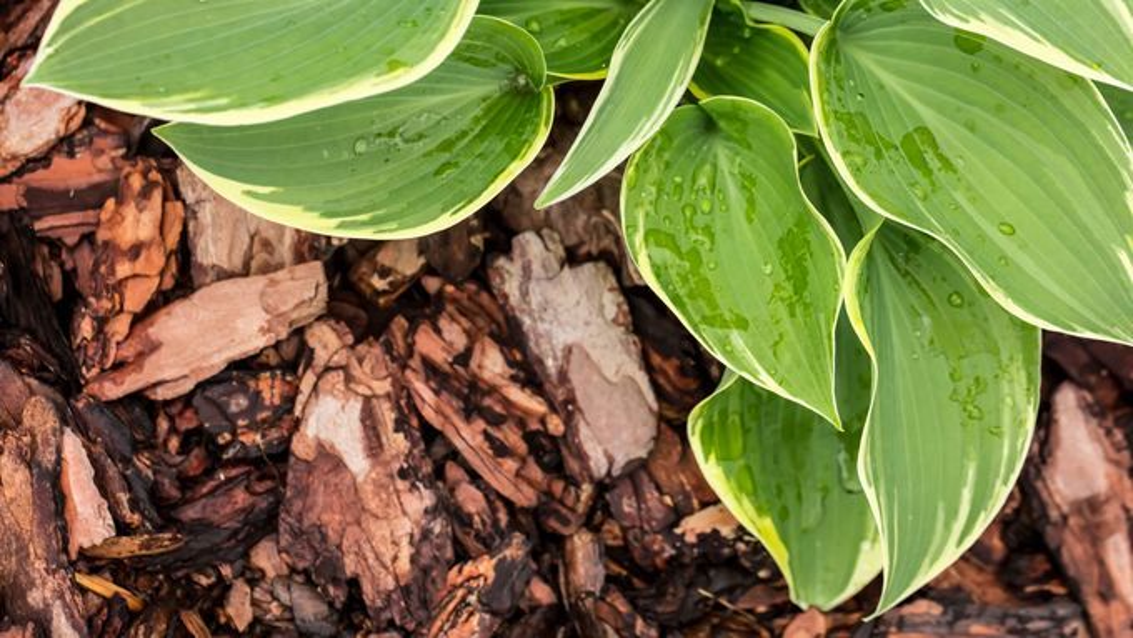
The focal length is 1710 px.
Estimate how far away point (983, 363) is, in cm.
39.7
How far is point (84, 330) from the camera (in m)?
0.418
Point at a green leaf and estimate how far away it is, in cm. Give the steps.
Pixel: (390, 147)
Edge pixels: (217, 190), (554, 100)
Size in the image = sqrt((554 - 217)^2 + (190 - 100)^2) = 349 px
Actual size ≈ 7.9 cm
Distance from the camera = focal length * actual size / size in the image = 1710 * 7.9 / 349 = 38.7 cm
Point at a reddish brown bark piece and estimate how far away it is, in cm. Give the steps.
Pixel: (490, 403)
Edge pixels: (437, 294), (567, 530)
Size in the image = sqrt((567 - 437)^2 + (530 - 294)^2) = 269 px
Actual size ≈ 6.8 cm
Distance from the camera = focal length * actual size / size in the image = 1710 * 6.8 / 269 = 43.2 cm
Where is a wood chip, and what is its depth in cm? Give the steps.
Pixel: (580, 352)
Edge pixels: (527, 234), (632, 463)
Size in the image = sqrt((632 - 527)^2 + (463 - 234)^2) = 252 px
Actual size ≈ 6.4 cm
Distance from the camera = focal length * actual size / size in the image = 1710 * 6.4 / 252 = 43.4 cm
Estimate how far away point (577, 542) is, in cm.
43.7
